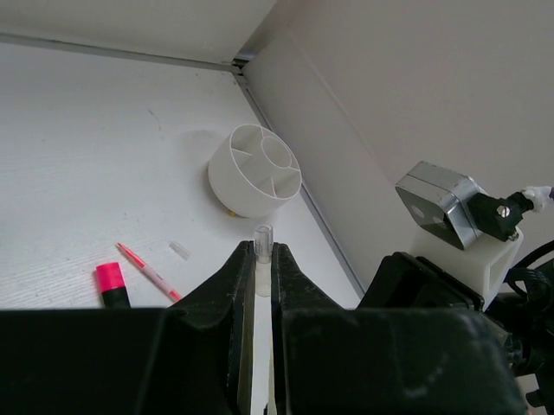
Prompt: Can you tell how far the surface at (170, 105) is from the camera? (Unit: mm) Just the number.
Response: 616

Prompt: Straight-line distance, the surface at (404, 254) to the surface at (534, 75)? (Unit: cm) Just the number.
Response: 52.0

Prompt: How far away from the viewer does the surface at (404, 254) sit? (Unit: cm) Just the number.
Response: 21.4

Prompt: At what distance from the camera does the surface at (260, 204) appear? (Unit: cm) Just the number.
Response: 54.7

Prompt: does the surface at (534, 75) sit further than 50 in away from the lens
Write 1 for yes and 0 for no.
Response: 0

